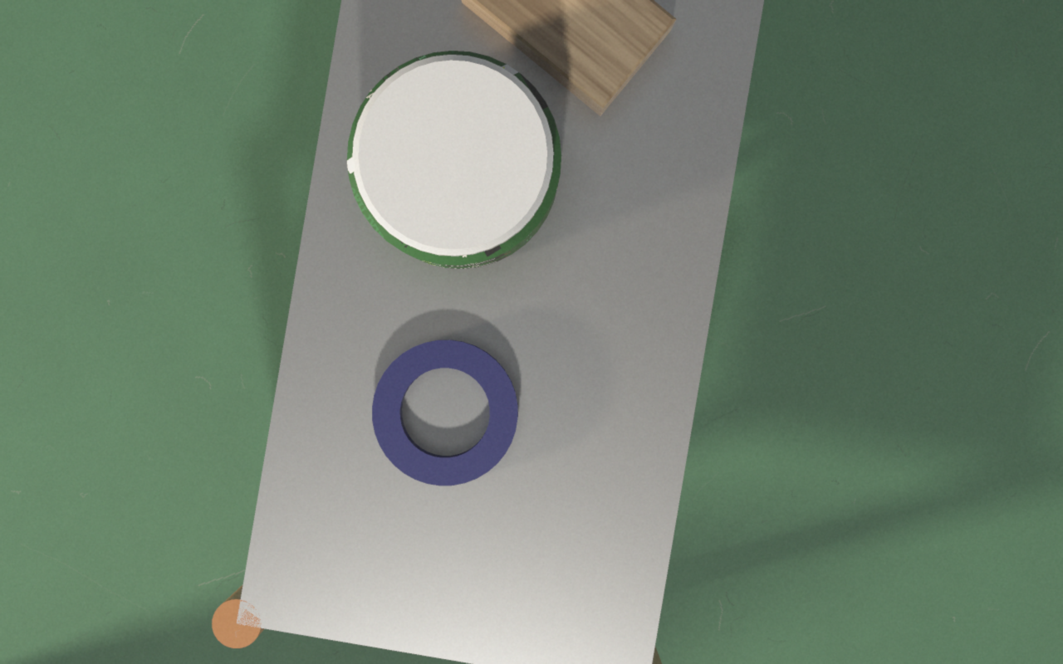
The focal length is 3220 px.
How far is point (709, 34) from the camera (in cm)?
116.3
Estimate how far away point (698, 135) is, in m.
1.164
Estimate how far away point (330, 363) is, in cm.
116.4
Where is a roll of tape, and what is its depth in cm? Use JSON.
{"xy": [401, 440], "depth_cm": 114.5}
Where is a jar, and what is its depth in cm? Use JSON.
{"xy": [454, 159], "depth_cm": 105.1}
